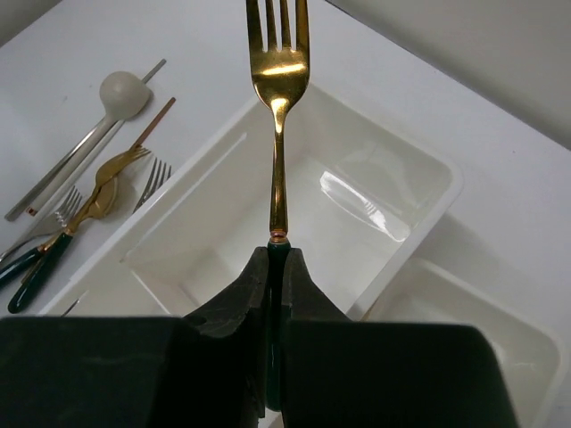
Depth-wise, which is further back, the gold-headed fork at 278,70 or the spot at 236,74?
spot at 236,74
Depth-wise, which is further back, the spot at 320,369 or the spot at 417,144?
spot at 417,144
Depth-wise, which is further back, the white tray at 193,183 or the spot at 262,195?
spot at 262,195
